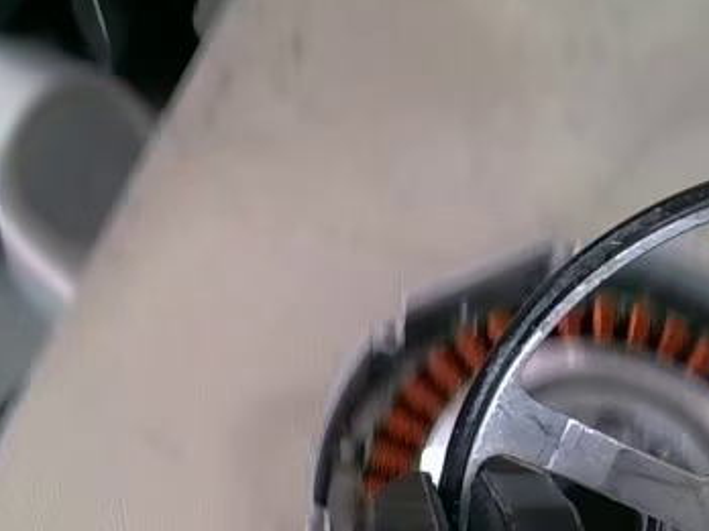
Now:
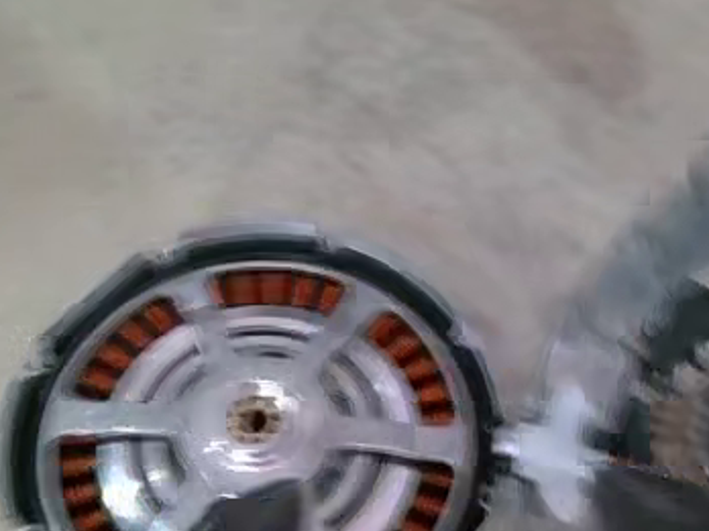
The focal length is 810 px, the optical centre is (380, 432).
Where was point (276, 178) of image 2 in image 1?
[676, 172]
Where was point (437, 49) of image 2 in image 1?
out of view
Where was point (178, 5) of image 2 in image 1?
out of view
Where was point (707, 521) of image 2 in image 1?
on the gripper
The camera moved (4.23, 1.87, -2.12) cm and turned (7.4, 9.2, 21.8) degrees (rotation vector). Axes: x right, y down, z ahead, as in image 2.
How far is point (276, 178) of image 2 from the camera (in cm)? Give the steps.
Match in image 1: (676, 172)
Lens distortion: small
Corrected for the turn = (676, 172) rotated by (-7.4, -9.2, -21.8) degrees = (442, 228)
Parallax in x = 442 - 276 = 166 px
Pixels from centre = 442 - 380 = 62 px
Depth = (focal length * move right - pixels from centre * move ahead) / parallax = (810 * 4.23 - 62 * (-2.12)) / 166 = (3426.3 - (-131.44)) / 166 = 3557.74 / 166 = 21.4 cm
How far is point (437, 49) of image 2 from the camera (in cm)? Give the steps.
Match in image 1: out of view, so can't triangulate
Estimated depth ≈ 23.1 cm
